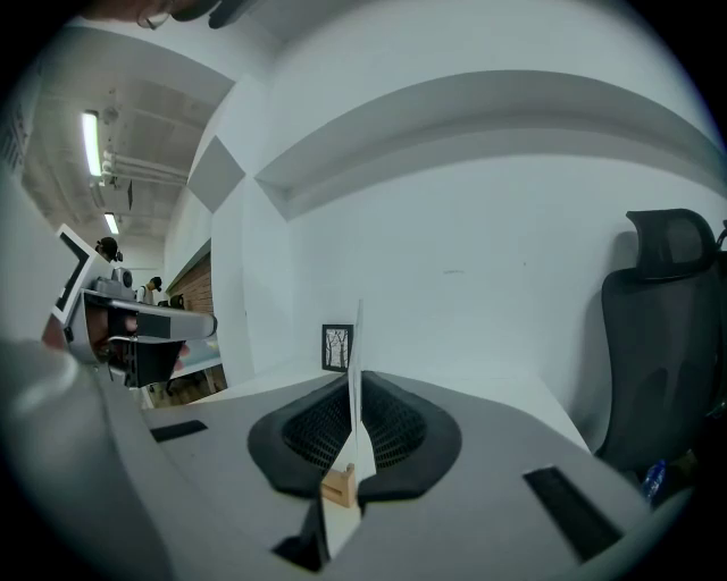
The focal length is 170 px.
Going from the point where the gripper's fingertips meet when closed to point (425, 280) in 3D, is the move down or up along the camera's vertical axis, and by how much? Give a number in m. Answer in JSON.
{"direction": "up", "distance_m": 0.076}

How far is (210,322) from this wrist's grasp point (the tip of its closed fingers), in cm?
15.5

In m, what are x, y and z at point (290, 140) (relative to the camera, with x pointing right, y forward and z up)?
(-0.229, 0.422, 0.477)

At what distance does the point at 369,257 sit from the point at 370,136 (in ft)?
1.255

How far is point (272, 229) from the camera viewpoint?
1.960ft

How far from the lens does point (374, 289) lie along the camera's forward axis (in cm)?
49.5

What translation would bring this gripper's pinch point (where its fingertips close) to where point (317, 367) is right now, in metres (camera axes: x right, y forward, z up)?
(-0.149, 0.452, -0.216)

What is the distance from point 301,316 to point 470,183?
0.694 m

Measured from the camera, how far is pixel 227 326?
1.934 ft

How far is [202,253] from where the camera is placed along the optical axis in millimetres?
1031

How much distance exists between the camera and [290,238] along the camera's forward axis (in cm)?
65.5

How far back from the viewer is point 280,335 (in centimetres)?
59.8

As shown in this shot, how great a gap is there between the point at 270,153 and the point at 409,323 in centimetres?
72.5

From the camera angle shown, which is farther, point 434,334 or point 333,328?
point 333,328

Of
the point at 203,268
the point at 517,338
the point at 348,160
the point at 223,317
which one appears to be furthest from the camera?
the point at 203,268

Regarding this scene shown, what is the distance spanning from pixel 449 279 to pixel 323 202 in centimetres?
48.7

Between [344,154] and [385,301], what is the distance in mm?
512

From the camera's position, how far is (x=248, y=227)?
0.514m

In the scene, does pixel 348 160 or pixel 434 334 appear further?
pixel 348 160

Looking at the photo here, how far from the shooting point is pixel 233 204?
0.542m

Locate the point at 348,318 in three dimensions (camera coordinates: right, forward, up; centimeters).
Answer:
(-4.5, 54.0, -9.1)

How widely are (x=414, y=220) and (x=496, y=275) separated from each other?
250mm

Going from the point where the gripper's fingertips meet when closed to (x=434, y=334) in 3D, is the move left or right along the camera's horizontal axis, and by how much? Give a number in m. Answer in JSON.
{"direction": "right", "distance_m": 0.194}

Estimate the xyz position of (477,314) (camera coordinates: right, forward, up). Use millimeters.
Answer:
(279, 370, -61)

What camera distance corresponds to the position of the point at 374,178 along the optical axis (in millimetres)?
477

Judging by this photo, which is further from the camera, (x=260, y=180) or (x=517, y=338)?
(x=260, y=180)

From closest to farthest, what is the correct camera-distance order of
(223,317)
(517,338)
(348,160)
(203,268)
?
1. (517,338)
2. (348,160)
3. (223,317)
4. (203,268)
